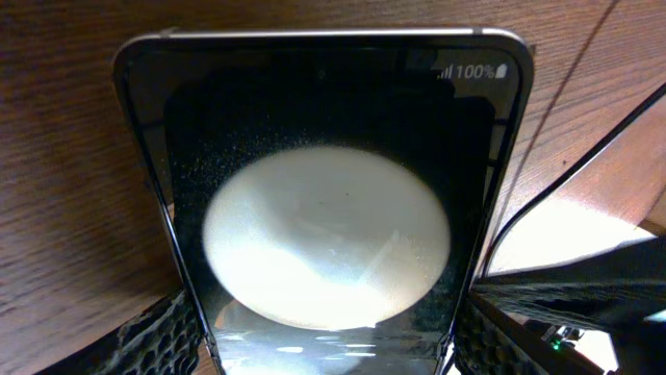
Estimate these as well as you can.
(1) Estimate the camera's range to point (169, 179).
1. 7.1 cm
2. 4.3 cm
Solution: 1. 7.1 cm
(2) How much farther from the viewer is point (615, 347) than point (43, 336)?
1. 11.3 cm
2. 4.4 cm
3. 7.0 cm
Solution: 3. 7.0 cm
(3) between point (564, 58) and point (440, 340) which is further from camera
1. point (564, 58)
2. point (440, 340)
Solution: 1. point (564, 58)
(4) 7 cm — is point (638, 341) closer than that to the camera?
1. Yes
2. No
Solution: 2. No
(5) Along the viewing direction, how far away is point (590, 19)?
1. 30.5 cm
2. 17.2 cm
3. 9.7 cm
Solution: 2. 17.2 cm
(6) Point (43, 336) to point (169, 179), how far?
1. 0.6 cm
2. 2.5 cm
3. 1.2 cm
4. 5.0 cm
Solution: 4. 5.0 cm
